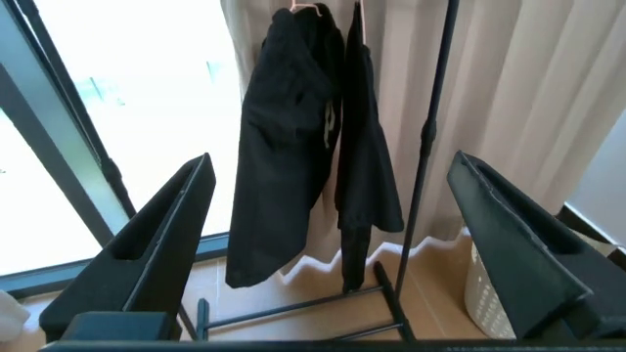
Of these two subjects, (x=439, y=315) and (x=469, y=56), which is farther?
(x=439, y=315)

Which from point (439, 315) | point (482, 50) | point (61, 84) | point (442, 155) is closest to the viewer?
point (61, 84)

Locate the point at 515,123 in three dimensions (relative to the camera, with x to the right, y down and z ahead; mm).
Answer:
(618, -157, 947)

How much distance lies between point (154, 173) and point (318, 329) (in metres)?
0.853

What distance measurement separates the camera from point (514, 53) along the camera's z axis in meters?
0.792

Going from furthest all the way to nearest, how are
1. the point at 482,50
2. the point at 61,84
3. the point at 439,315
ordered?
the point at 439,315 > the point at 482,50 > the point at 61,84

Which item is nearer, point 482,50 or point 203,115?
point 482,50

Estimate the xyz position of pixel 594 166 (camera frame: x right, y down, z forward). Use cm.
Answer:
(102.7, -3.3, 113.7)

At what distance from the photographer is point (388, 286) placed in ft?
4.300

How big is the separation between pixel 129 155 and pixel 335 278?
3.096ft

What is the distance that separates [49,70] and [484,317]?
140.8 centimetres

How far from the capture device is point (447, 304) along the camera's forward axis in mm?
1257

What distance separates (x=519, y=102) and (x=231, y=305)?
127.2cm

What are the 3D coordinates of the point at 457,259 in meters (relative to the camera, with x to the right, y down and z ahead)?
(0.664, 0.380, 1.429)

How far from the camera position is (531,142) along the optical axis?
101.1cm

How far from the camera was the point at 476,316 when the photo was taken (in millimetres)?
1141

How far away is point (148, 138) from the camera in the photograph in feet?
3.410

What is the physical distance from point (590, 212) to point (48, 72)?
1.698m

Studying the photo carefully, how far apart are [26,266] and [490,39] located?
1.966 metres

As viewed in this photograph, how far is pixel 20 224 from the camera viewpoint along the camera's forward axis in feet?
4.119

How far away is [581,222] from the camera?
121.9 centimetres

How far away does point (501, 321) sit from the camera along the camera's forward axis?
41.01 inches
